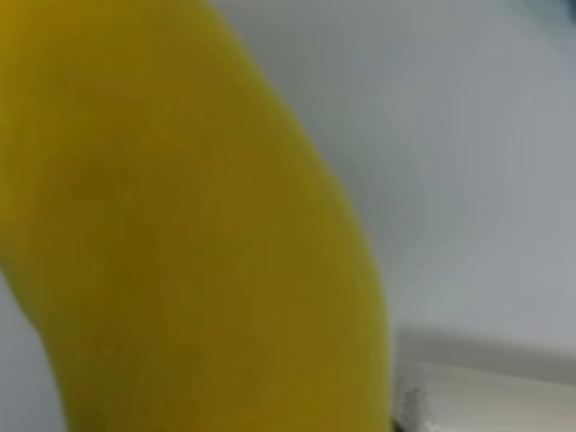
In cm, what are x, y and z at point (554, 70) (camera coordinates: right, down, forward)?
(12.2, -6.7, 35.8)

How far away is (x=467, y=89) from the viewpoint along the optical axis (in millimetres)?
348

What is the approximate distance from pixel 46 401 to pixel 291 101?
15.9cm

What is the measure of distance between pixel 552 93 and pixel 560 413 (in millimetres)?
147

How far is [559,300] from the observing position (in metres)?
0.333

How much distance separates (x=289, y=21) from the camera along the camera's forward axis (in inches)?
13.50

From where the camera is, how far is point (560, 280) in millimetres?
335

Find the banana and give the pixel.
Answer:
(188, 249)

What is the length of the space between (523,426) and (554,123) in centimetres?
14.2

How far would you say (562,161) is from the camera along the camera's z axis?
348 millimetres

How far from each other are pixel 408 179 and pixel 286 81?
0.224ft

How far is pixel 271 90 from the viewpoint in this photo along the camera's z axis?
0.333 metres

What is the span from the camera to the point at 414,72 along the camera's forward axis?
1.133ft

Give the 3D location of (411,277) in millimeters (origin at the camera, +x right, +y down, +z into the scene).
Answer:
(52, 26, 323)

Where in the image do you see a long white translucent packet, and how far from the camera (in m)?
(535, 423), 0.283 m

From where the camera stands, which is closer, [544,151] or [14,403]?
[14,403]

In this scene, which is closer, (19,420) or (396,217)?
(19,420)

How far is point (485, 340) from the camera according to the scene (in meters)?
0.320

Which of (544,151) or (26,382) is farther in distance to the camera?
(544,151)
